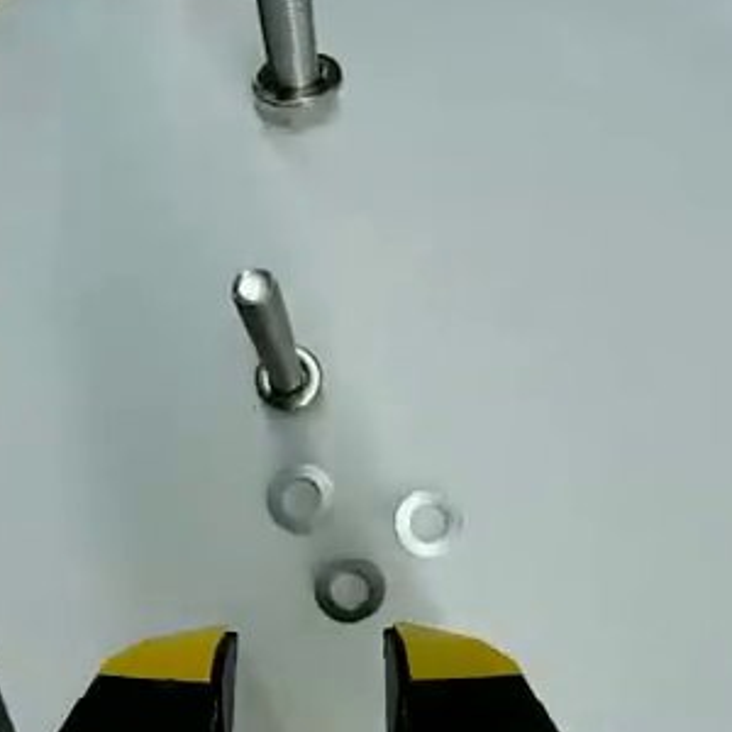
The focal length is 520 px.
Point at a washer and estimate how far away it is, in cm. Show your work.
Position in the image: (420, 501)
Endpoints: (410, 550), (441, 495)
Size in the image = sqrt((441 - 410)^2 + (550 - 495)^2) = 63 px
Actual size: about 1.8 cm
Distance from the camera = focal length * actual size / size in the image = 520 * 1.8 / 63 = 14.9 cm
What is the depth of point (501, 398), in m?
0.144
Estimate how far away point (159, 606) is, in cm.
13.7
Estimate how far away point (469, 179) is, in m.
0.168
